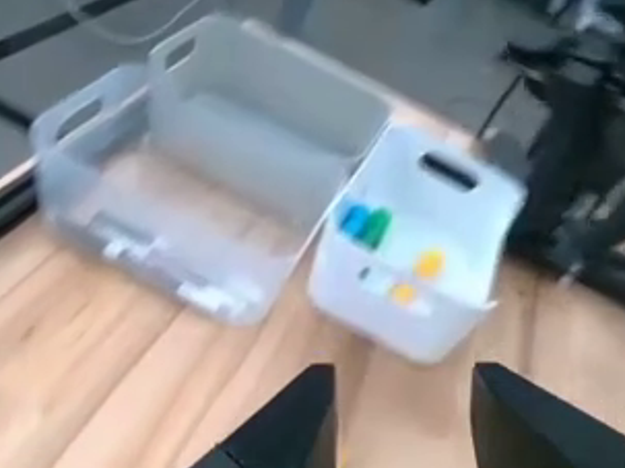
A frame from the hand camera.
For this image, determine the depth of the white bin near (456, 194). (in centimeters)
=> approx. 61.1cm
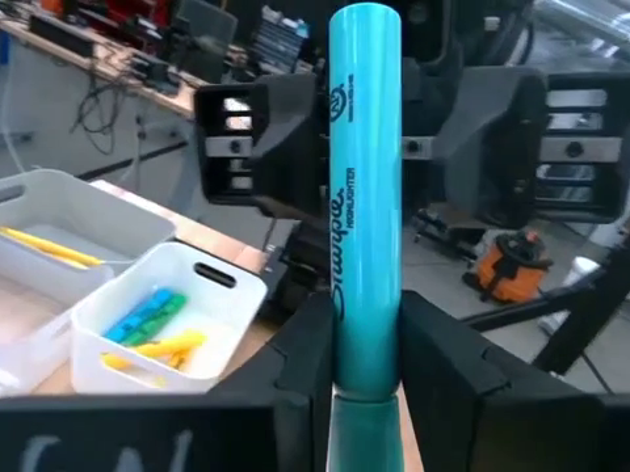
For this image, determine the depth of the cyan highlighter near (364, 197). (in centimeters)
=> approx. 9.0cm
